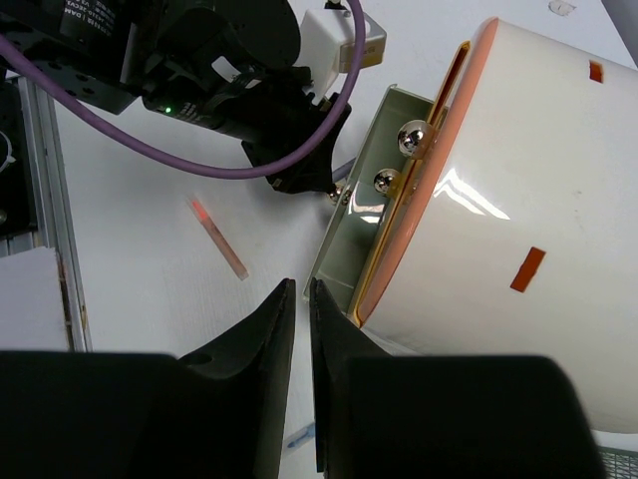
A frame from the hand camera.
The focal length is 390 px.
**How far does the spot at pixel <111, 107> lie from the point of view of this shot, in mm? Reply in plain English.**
From where the picture was taken, the spot at pixel <111, 107> is about 261 mm away.

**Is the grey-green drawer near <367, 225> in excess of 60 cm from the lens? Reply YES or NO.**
NO

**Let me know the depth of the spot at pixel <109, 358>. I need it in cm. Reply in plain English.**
Along the camera's viewing axis, the spot at pixel <109, 358> is 3.4 cm out.

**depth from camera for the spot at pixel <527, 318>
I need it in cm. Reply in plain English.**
The spot at pixel <527, 318> is at a depth of 19.4 cm.

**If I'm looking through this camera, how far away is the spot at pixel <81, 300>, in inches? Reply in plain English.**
The depth of the spot at pixel <81, 300> is 17.1 in.

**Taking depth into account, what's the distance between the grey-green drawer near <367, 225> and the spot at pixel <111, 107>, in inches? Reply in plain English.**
A string stretched from the grey-green drawer near <367, 225> to the spot at pixel <111, 107> would measure 8.3 in.

